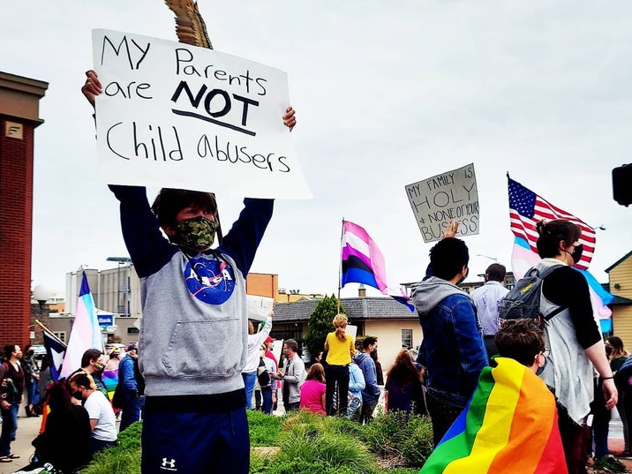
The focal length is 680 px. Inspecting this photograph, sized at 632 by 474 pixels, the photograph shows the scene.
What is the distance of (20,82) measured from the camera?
59.7ft

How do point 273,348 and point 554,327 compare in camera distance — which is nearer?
point 554,327

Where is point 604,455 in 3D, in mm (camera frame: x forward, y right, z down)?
(8638, 3634, 2760)

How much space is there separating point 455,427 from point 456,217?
14.0 feet

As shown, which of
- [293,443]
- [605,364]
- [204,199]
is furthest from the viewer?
[293,443]

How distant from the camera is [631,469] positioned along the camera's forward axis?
8.63 m

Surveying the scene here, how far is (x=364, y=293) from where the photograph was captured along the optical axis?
172 feet

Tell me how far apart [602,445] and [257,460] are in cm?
520

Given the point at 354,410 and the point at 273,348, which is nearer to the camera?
the point at 354,410

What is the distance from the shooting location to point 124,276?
59978 mm

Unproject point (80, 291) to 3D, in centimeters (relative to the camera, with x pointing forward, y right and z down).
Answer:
(1021, -351, 82)

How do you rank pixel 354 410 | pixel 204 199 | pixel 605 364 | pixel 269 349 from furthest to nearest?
pixel 269 349
pixel 354 410
pixel 605 364
pixel 204 199

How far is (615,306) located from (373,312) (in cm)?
1693

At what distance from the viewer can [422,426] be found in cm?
751

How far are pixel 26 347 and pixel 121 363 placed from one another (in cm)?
771

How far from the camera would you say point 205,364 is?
2689 millimetres

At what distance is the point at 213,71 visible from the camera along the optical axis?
3384mm

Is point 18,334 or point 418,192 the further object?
point 18,334

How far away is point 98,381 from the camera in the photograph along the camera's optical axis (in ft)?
32.1

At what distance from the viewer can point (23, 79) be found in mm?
18209

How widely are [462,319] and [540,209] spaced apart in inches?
191

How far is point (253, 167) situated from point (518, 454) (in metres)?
1.84

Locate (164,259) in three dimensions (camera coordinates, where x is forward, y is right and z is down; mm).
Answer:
(2821, -624, 91)
